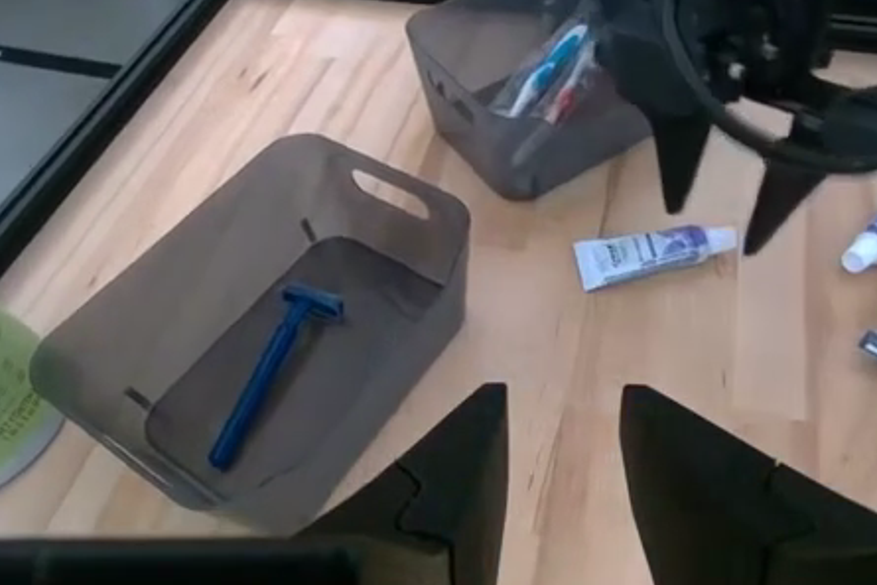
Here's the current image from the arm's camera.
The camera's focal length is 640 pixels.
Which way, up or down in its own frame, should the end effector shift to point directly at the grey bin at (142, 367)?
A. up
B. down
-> B. down
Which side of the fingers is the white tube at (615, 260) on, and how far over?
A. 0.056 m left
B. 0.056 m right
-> B. 0.056 m right
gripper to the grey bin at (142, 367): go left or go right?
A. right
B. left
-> B. left
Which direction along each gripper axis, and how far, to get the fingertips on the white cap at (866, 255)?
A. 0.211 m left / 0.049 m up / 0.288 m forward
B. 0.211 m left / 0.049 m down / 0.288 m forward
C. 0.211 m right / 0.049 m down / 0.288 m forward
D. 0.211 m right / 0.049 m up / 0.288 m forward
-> C. 0.211 m right / 0.049 m down / 0.288 m forward
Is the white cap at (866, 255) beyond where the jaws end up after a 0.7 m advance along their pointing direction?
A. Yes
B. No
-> B. No
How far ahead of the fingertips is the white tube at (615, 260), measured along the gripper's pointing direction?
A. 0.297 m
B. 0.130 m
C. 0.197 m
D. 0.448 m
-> A. 0.297 m
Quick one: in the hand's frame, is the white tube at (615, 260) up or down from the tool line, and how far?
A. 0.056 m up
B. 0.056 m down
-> B. 0.056 m down
